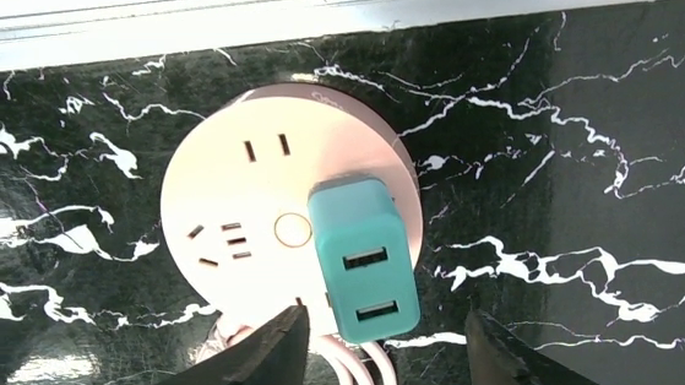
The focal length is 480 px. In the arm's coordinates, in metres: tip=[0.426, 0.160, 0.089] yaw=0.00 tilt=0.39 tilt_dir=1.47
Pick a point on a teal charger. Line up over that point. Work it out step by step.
Teal charger: pixel (360, 238)
Where the gripper would land: (387, 320)
Gap right in the image ≈ -0.008 m
Gap up in the image ≈ 0.028 m
Image right, in the arm's axes = (cos(yaw), sin(yaw)) = (cos(0.00), sin(0.00)) = (1.000, 0.000)
Image up, in the arm's axes = (-sin(yaw), cos(yaw)) = (0.000, 1.000)
Move = gap right × image right + gap up × image up = -0.008 × (1.000, 0.000) + 0.028 × (0.000, 1.000) = (-0.008, 0.028) m
Target = tip + move = (0.426, 0.160) + (-0.008, 0.028) = (0.418, 0.188) m
Length of the move = √((-0.008)² + 0.028²) = 0.029 m
Lined up to begin with (within 0.02 m)? 0.029 ≥ 0.02, so no
